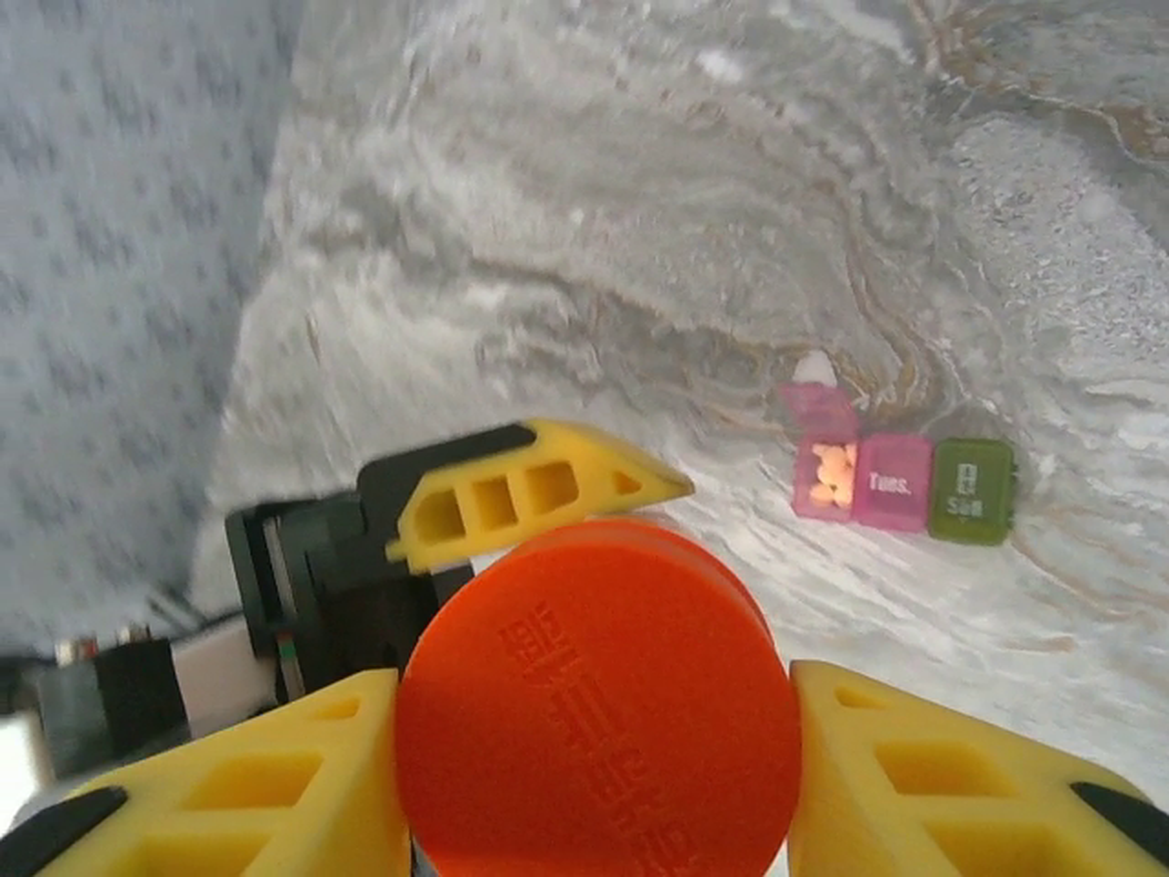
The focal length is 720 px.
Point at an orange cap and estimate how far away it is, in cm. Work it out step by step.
Pixel: (598, 717)
Edges: (399, 698), (795, 698)
Size in the image = 795 - 399 = 396 px
Physical size ~ 4.7 cm
Depth = focal length * physical size / size in the image = 720 * 4.7 / 396 = 8.5 cm
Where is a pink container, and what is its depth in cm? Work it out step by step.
Pixel: (895, 464)
Edges: (888, 528), (895, 435)
Size in the image = sqrt((895 - 888)**2 + (528 - 435)**2) = 93 px
Physical size ~ 3.9 cm
Depth = focal length * physical size / size in the image = 720 * 3.9 / 93 = 30.2 cm
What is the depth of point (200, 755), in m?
0.07
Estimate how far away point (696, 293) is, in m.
0.38
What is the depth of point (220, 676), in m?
0.14
